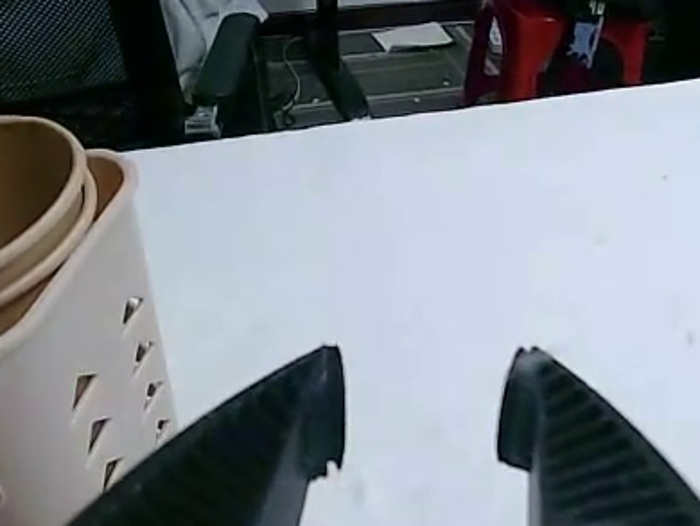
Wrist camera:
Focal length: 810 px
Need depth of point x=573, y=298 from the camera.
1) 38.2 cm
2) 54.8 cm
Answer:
1) 38.2 cm
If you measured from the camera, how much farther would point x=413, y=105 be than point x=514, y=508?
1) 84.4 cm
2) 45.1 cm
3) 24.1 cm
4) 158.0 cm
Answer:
4) 158.0 cm
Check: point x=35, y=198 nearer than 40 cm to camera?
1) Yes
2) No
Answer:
1) Yes
